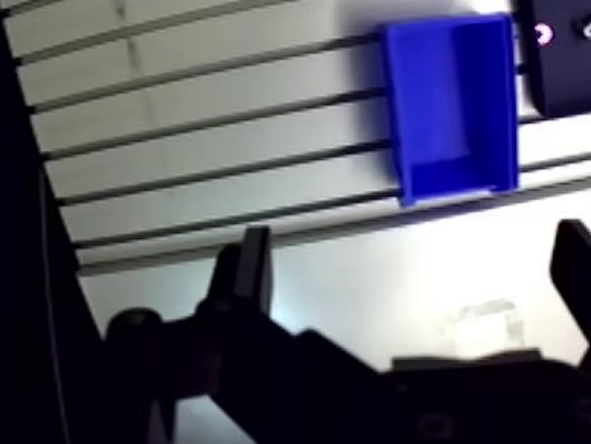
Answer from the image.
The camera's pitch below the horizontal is 67 deg.
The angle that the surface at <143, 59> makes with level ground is 0 deg.
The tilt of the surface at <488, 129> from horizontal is 80 deg.
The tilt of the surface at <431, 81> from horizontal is 2 deg.
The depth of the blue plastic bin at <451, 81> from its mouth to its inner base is 7.1 cm.
